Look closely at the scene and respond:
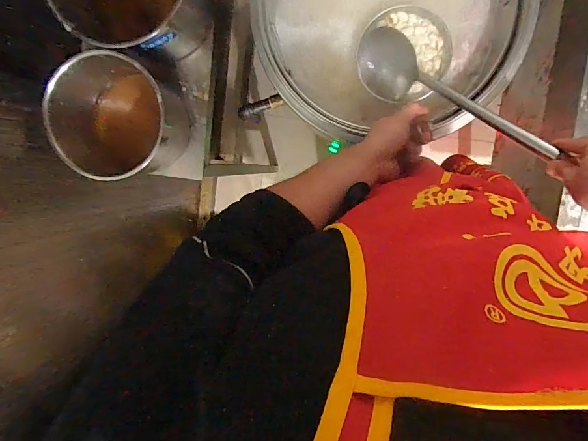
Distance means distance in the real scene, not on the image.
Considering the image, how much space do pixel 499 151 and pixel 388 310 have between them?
2.943ft

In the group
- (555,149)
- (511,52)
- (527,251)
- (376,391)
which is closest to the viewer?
(376,391)

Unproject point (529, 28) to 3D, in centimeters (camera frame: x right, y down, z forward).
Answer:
(40.5, -32.8, 59.6)

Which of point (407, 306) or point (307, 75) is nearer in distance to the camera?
point (407, 306)

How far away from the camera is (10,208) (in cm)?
72.7

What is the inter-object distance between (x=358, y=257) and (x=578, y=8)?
734 mm

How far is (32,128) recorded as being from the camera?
2.309 feet

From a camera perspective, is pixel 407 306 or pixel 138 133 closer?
pixel 407 306

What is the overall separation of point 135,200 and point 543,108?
45.09 inches

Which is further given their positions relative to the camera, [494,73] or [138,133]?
[138,133]

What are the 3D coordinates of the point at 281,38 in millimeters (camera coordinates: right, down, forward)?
(-23, -355, 711)

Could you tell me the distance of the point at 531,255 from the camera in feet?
0.86

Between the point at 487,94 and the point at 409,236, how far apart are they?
46.4 cm

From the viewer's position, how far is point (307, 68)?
28.83 inches

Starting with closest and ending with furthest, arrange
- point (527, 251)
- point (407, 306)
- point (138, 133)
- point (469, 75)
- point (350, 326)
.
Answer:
point (350, 326), point (407, 306), point (527, 251), point (469, 75), point (138, 133)

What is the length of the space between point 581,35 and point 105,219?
3.922 ft

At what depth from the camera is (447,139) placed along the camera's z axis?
55.38 inches

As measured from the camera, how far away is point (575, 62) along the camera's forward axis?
613 mm

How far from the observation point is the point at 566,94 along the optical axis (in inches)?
25.39

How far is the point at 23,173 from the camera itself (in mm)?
745

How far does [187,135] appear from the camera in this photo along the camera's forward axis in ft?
2.31

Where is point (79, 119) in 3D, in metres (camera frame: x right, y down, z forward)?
(-0.363, -0.172, 0.650)

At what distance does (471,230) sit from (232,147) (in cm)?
126.9
